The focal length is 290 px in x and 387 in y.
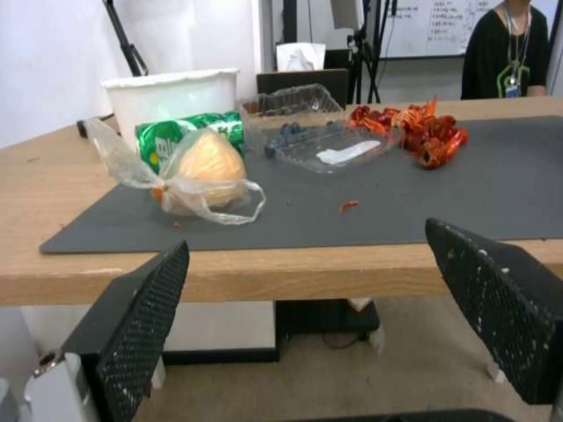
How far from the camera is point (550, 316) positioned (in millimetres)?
66

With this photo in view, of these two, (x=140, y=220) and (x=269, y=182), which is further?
(x=269, y=182)

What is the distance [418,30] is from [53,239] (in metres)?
2.677

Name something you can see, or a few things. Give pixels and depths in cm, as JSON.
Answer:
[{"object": "bun", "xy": [209, 167], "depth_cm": 29.0}, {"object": "red crumb", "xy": [349, 204], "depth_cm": 30.0}]

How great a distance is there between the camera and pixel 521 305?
0.074 m

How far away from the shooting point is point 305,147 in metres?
0.448

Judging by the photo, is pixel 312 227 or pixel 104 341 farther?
pixel 312 227

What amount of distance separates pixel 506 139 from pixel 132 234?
56.3cm

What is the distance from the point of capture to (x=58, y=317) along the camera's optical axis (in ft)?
3.529

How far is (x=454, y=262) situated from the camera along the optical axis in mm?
103

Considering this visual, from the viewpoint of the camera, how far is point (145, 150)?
0.365 meters

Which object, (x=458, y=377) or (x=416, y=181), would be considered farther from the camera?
(x=458, y=377)

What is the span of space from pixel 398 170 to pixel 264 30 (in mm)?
585

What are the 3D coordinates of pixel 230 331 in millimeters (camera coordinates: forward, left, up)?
(1131, 204, -350)

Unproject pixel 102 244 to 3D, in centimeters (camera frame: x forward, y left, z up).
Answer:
(26.4, 16.8, -2.1)

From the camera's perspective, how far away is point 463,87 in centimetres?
182.4

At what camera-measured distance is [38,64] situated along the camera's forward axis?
831mm

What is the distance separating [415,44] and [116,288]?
2.743 meters
